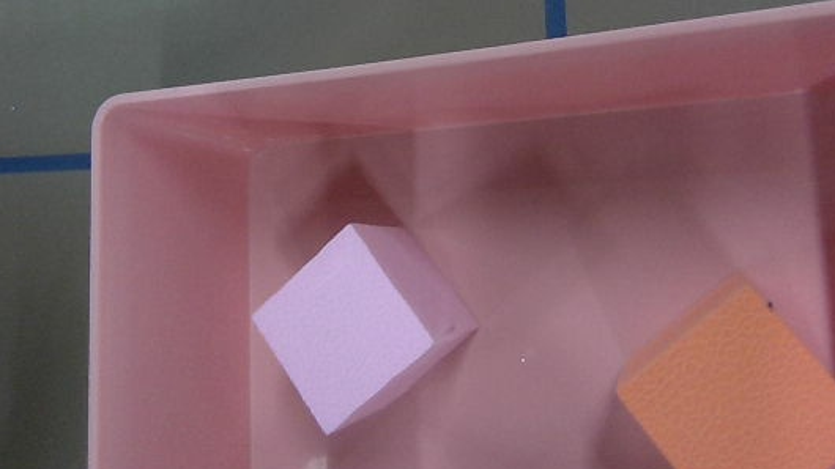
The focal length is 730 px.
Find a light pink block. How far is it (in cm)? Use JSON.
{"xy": [369, 315], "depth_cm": 30.2}
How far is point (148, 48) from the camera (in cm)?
44.0
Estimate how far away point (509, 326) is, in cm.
34.5
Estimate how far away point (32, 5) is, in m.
0.47
